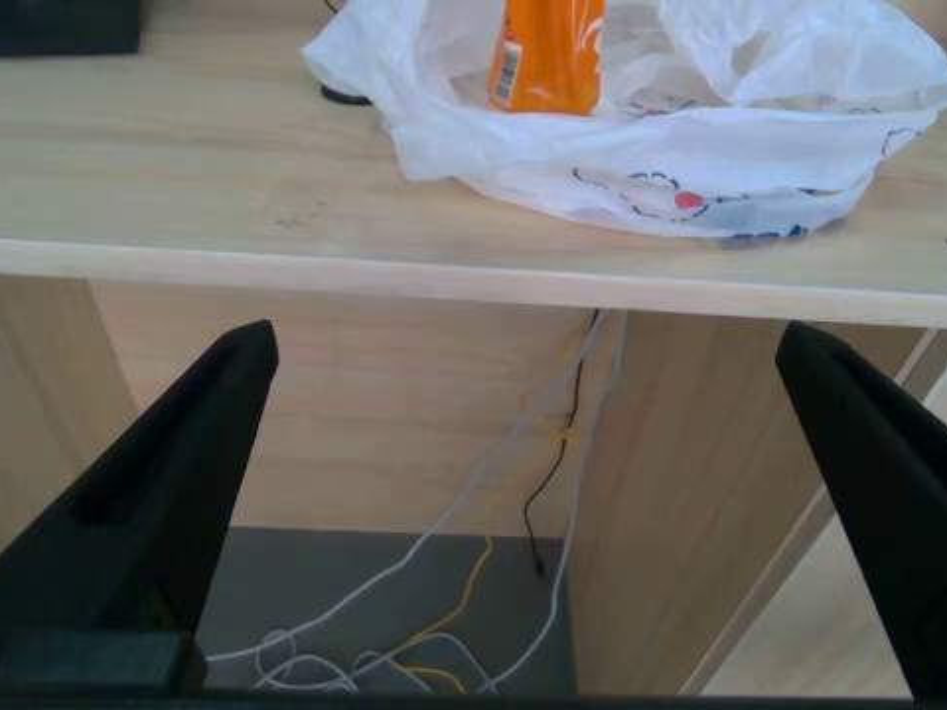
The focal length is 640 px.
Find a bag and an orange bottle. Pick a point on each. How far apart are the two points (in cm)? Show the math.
Bag: at (754, 75), depth ≈ 37.9 cm
Orange bottle: at (545, 71), depth ≈ 35.2 cm
Gap in the image plane ≈ 12.8 cm
Depth gap = 37.9 − 35.2 = 2.7 cm
Straight-line distance = √(gap in the image plane² + depth gap²) = √(12.8² + 2.7²) = 13.1 cm
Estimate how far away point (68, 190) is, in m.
0.308
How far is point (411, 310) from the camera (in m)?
0.868
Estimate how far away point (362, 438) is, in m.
1.043
